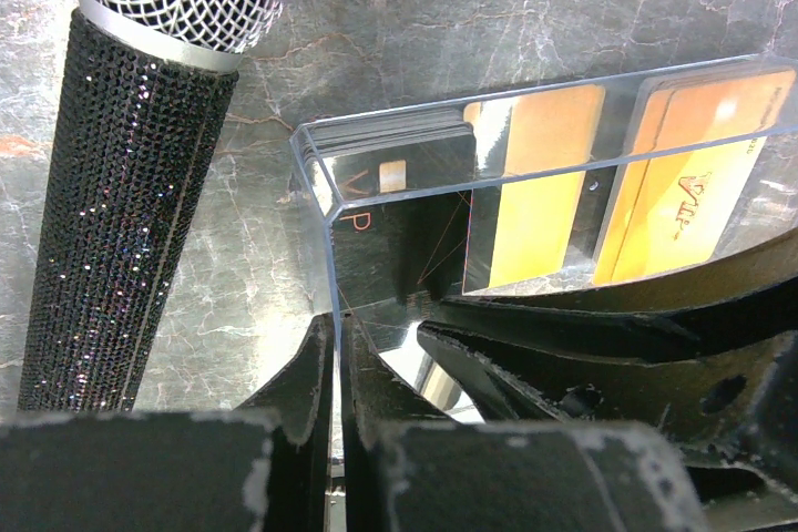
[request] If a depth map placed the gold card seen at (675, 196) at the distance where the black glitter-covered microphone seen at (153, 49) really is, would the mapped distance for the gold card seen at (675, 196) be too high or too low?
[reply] too low
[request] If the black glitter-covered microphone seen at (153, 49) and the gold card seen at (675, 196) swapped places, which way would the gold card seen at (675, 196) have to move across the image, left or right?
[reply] left
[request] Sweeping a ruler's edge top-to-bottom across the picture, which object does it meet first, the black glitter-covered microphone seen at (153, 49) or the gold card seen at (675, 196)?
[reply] the black glitter-covered microphone
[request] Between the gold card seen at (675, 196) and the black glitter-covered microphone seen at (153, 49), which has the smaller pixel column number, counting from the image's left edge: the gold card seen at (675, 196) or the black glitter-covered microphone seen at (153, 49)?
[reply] the black glitter-covered microphone
